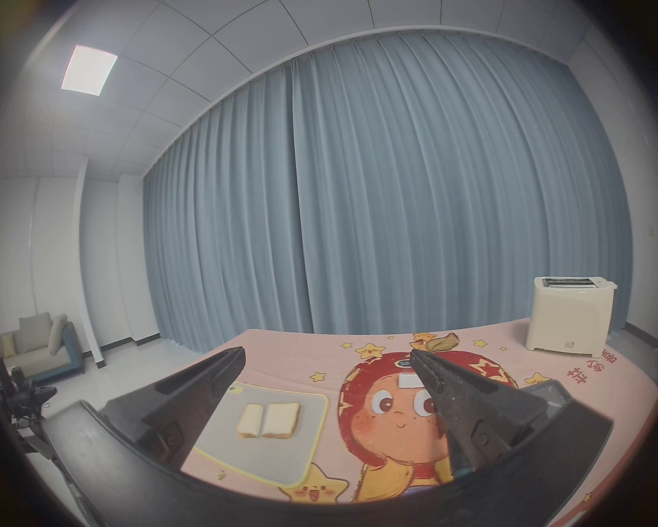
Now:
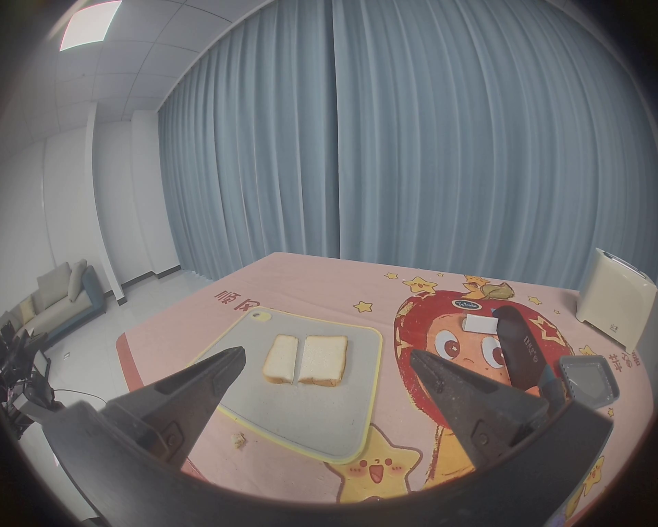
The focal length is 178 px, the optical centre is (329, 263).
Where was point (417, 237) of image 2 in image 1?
[380, 300]
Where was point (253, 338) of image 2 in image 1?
[230, 405]
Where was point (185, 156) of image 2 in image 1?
[168, 228]
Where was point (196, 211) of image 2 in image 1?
[177, 282]
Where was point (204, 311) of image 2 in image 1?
hidden
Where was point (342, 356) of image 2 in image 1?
[293, 417]
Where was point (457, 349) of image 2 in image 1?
[390, 404]
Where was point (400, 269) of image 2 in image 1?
[356, 338]
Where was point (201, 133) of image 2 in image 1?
[183, 208]
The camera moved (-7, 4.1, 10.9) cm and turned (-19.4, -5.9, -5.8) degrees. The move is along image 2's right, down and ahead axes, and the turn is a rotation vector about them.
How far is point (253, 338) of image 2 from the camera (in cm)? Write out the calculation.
Match in image 1: (230, 405)
Lens distortion: too large to triangulate
Depth by eye ~ 25.9 cm
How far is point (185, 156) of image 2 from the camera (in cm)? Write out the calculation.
Match in image 1: (168, 228)
Lens distortion: too large to triangulate
Depth by eye ~ 144.7 cm
